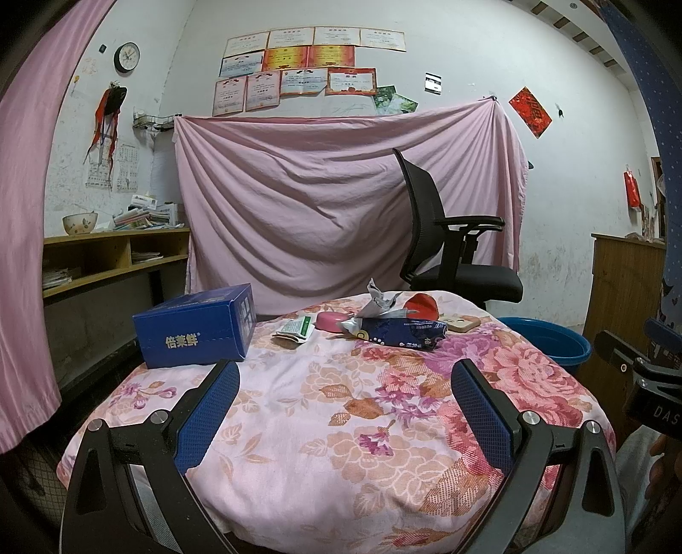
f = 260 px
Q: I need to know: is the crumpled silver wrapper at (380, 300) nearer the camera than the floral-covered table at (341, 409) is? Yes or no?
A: No
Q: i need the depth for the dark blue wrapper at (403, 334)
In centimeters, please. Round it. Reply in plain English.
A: Measured from the camera, the dark blue wrapper at (403, 334) is 34 centimeters away.
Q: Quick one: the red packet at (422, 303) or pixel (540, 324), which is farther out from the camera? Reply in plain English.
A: Seen from the camera, of pixel (540, 324) and the red packet at (422, 303) the further one is pixel (540, 324).
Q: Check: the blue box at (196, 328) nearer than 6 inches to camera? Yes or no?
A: No
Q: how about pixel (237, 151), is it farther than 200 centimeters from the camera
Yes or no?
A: No
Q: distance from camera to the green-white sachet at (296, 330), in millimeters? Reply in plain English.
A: Along the camera's viewing axis, the green-white sachet at (296, 330) is 385 millimeters out.
